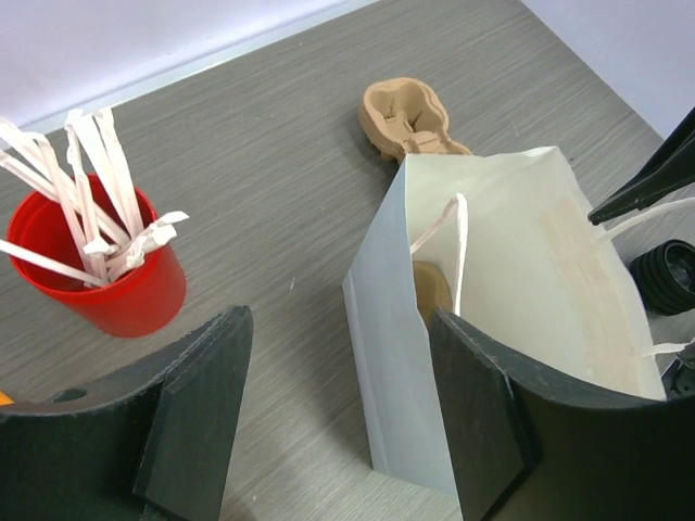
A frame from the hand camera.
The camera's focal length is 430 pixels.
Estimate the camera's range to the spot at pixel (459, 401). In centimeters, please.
approximately 11.0 cm
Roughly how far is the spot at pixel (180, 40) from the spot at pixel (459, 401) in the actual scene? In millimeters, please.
approximately 635 mm
